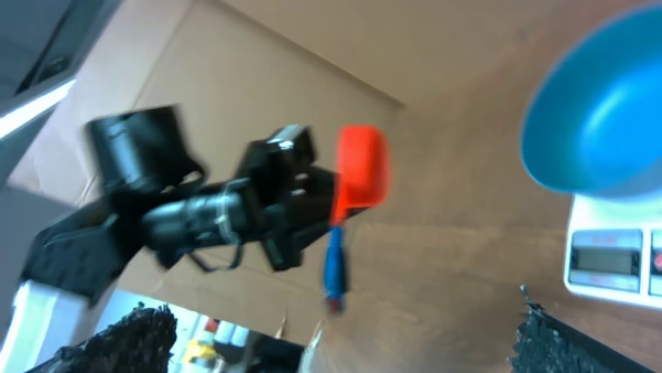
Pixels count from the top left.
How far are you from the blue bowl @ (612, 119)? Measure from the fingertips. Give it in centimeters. 38.2
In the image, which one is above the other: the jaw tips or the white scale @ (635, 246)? the white scale @ (635, 246)
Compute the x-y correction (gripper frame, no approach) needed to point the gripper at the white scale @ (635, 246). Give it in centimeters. right 24.8, down 9.6
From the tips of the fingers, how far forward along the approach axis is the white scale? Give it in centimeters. 19.3
